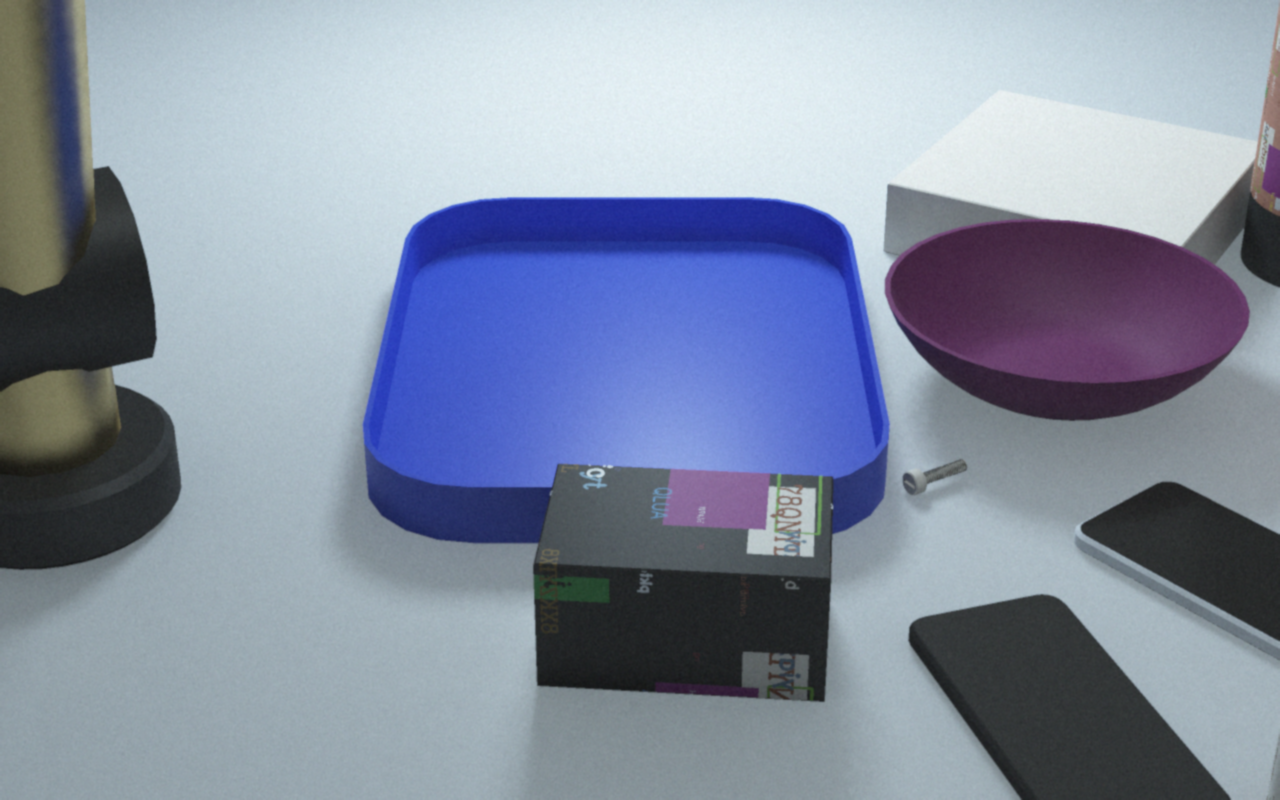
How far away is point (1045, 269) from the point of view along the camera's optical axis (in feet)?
3.584

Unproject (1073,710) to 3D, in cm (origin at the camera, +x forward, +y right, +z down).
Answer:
(80.1, 16.6, 11.9)

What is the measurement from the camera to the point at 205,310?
43.63 inches

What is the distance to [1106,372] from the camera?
1.040 m

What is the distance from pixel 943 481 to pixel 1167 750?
0.690ft

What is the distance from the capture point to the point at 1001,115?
1.231 metres

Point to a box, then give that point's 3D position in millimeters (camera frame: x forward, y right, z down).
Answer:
(1075,176), at (1154, 240, -123)

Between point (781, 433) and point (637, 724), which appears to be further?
point (781, 433)

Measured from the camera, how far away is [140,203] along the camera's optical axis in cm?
122.7

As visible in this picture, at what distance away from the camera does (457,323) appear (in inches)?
42.85

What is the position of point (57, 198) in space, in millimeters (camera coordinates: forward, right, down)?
(822, -229, -79)

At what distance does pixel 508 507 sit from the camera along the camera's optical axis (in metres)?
0.906

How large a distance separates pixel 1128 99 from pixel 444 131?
44.6 centimetres

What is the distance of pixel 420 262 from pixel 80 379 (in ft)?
0.943

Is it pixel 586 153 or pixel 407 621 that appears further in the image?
pixel 586 153

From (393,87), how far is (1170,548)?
68.3 centimetres

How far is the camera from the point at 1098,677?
2.685ft

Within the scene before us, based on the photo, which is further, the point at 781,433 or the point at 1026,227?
the point at 1026,227
